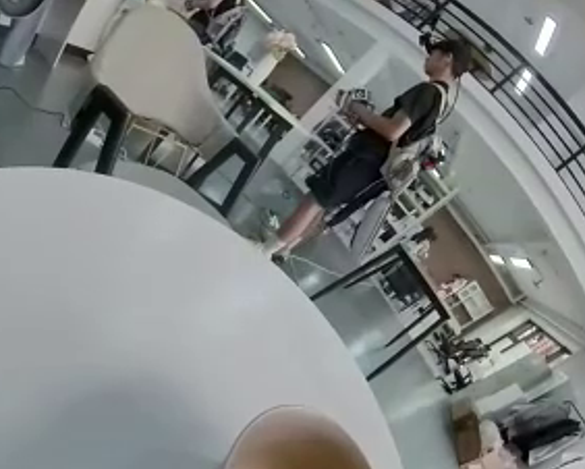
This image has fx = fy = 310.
Compute the depth of the spot at (492, 362) in camera coordinates. In centimeters, please. Reply in plain English.
The spot at (492, 362) appears at a camera distance of 444.4 centimetres.

Between the spot at (160, 77) and the spot at (341, 252), which is at greater depth? Reply in plain English.
In terms of distance to the camera, between the spot at (160, 77) and the spot at (341, 252) the larger belongs to the spot at (341, 252).

The spot at (260, 194) vs the spot at (40, 357), which is nearer the lens? Reply in plain English.
Of the spot at (260, 194) and the spot at (40, 357), nearest the camera position is the spot at (40, 357).

How far apart, point to point, are the spot at (260, 194) and the spot at (160, 77) in centimeters? Reply in plain English.
A string stretched from the spot at (260, 194) to the spot at (160, 77) would measure 231.5 centimetres.

camera to the spot at (100, 202) distance pls
In centimeters, please. Reply in plain English.
From the viewpoint of this photo, the spot at (100, 202) is 20.3 centimetres away.

Estimate the distance from the camera to the spot at (241, 322). In centimeters, please. Reply in plain English.
Along the camera's viewing axis, the spot at (241, 322) is 23.6 centimetres out.

dist the spot at (100, 202) to the spot at (40, 357) in centimeters? Reply in plain English.
Straight-line distance, the spot at (100, 202) to the spot at (40, 357): 13.1 centimetres.

